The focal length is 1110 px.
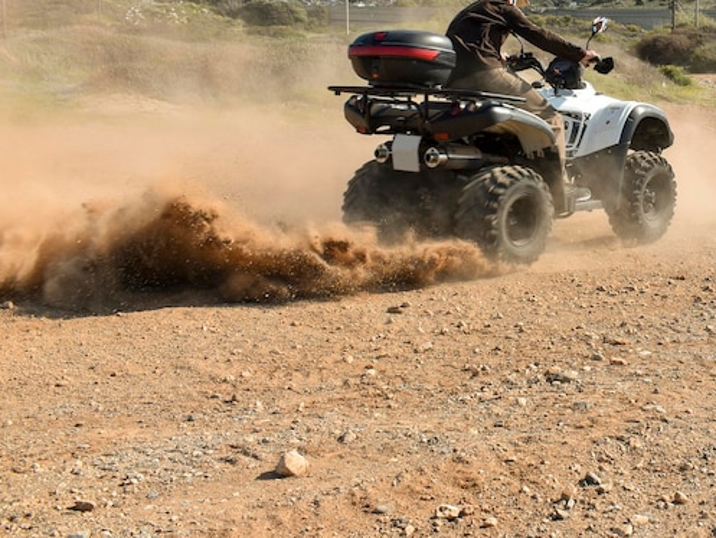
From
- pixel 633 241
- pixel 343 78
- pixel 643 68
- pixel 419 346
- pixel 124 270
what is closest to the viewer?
pixel 419 346

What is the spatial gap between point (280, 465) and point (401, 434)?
25.4 inches

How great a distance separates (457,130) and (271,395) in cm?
302

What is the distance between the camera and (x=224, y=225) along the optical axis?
24.5 ft

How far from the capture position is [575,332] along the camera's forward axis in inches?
255

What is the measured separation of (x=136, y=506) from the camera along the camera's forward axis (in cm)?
415

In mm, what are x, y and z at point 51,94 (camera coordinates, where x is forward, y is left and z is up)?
(22502, 6159, 3501)

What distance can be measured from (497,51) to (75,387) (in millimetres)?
4212

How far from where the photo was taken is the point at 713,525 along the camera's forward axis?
12.8 feet

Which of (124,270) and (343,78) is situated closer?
(124,270)

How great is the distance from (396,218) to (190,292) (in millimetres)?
1621

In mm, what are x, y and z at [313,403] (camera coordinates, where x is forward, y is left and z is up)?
(5367, 215, -645)

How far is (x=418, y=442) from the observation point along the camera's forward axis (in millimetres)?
4726

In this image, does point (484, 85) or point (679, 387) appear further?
point (484, 85)

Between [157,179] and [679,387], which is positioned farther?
[157,179]

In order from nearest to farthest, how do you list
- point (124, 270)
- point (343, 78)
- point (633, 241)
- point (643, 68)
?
1. point (124, 270)
2. point (633, 241)
3. point (343, 78)
4. point (643, 68)

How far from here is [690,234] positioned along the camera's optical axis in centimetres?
1004

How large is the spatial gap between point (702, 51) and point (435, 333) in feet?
125

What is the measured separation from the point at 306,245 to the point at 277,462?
312 cm

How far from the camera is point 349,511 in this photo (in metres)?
4.06

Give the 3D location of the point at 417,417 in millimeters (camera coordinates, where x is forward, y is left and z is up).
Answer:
(5105, -272, -682)

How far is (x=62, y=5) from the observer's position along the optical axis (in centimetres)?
4131

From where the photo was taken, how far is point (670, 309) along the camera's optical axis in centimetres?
703
